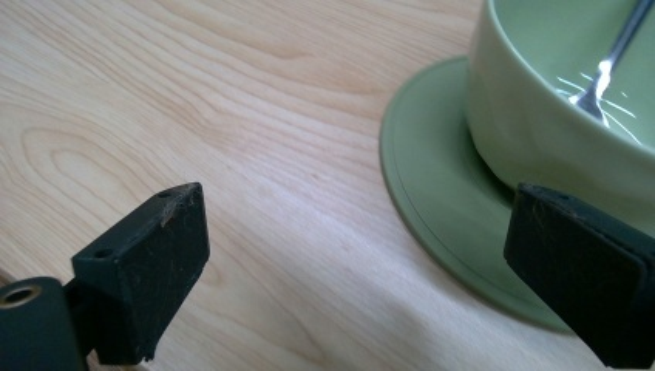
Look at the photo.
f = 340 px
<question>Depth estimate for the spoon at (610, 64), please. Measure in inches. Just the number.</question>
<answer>5.7</answer>
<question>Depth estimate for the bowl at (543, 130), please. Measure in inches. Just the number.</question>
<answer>3.9</answer>
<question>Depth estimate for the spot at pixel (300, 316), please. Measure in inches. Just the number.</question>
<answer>4.9</answer>
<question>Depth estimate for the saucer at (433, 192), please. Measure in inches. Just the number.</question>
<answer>5.9</answer>
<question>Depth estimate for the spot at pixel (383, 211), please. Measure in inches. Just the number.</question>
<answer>5.9</answer>
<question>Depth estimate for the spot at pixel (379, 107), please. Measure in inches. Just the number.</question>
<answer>7.2</answer>
